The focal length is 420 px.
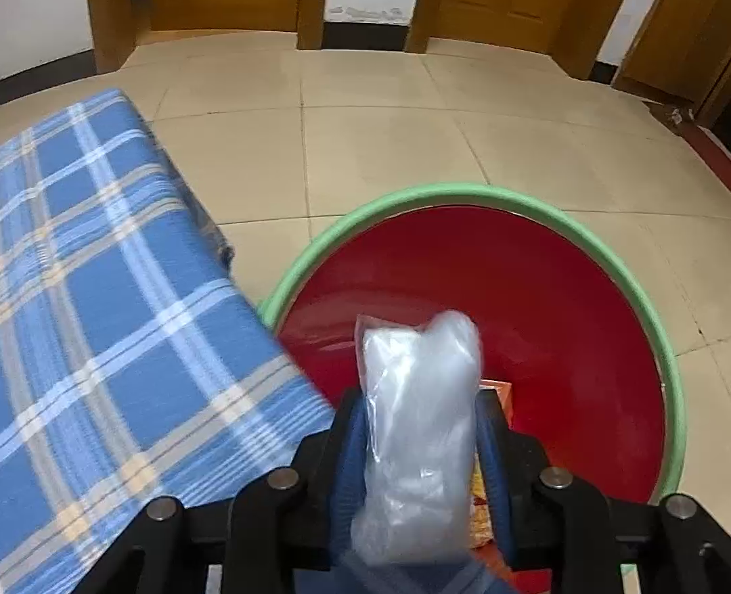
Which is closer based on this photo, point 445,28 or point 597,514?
point 597,514

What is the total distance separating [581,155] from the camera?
1271mm

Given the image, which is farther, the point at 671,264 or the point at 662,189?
the point at 662,189

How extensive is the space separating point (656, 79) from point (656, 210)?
123.7 cm

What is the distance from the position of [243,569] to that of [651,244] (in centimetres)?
136.4

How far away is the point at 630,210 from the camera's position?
114.2 centimetres

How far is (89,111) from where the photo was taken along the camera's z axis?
0.827 ft

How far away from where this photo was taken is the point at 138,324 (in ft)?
0.534

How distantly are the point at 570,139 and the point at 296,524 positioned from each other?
5.251 ft

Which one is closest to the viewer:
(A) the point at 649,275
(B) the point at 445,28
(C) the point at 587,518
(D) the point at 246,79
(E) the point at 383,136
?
(C) the point at 587,518

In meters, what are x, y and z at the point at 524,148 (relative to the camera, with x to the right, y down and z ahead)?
(0.514, -0.494, 1.240)

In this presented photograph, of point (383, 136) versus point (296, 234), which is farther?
point (383, 136)

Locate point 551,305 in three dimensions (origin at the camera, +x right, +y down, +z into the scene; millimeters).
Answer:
(136, 6, 286)

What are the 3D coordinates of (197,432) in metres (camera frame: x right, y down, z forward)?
(-0.064, 0.050, 0.141)

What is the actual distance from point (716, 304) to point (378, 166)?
3.683ft

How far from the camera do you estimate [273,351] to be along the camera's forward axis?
16.2cm

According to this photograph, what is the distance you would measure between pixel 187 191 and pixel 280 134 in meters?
0.785

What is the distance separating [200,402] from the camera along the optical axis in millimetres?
147

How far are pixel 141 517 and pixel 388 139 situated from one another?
1.218 meters

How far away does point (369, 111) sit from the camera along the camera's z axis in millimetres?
1245

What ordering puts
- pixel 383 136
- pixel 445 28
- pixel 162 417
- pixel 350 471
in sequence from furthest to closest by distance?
pixel 445 28
pixel 383 136
pixel 162 417
pixel 350 471

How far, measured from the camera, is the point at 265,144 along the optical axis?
1106mm

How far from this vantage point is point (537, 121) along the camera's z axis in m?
1.359
